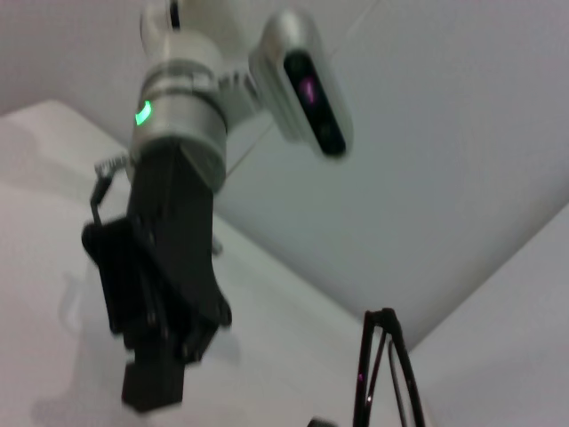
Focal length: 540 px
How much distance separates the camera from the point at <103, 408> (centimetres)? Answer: 33.8 cm.
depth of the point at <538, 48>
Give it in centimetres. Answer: 60.8 cm.
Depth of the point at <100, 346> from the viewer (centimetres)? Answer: 37.5 cm.
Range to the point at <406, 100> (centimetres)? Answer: 62.7 cm.
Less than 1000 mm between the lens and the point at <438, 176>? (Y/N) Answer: Y.
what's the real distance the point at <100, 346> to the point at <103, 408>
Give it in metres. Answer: 0.050 m.
